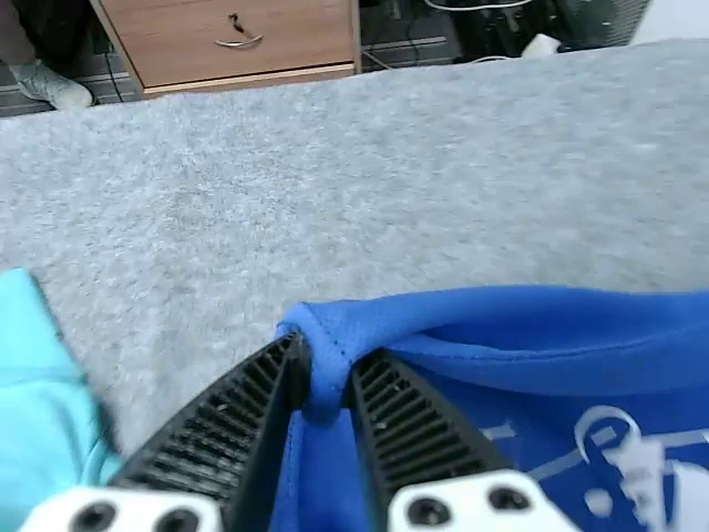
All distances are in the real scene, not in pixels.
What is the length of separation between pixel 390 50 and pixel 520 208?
3.840ft

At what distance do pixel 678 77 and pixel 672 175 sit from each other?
0.100 m

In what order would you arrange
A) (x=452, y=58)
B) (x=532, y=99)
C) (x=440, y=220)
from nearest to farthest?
(x=440, y=220)
(x=532, y=99)
(x=452, y=58)

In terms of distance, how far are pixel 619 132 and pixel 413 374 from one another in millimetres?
331

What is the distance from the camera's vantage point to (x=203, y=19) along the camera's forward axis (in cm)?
110.9

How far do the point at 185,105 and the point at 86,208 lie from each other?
118 mm

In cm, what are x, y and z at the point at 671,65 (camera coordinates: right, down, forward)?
(25.5, -15.0, 38.8)

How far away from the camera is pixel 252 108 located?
416 millimetres

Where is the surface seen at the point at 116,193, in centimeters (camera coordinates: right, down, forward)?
(-17.0, -5.1, 38.5)

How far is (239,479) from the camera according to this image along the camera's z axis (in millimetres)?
82

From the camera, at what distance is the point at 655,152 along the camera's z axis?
348mm

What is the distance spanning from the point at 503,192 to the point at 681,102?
0.155 metres

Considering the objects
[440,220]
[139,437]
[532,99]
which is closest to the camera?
[139,437]

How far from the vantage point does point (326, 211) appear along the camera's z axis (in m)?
0.353

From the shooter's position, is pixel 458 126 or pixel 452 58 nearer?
pixel 458 126

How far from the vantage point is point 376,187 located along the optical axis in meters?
0.358

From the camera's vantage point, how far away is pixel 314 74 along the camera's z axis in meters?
1.215

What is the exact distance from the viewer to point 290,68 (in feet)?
3.996

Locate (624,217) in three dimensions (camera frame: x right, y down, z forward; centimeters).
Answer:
(18.2, -2.7, 32.4)

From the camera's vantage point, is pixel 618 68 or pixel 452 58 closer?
pixel 618 68

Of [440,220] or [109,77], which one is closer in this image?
[440,220]

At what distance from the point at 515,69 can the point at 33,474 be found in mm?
425

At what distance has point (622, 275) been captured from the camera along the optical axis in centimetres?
30.4
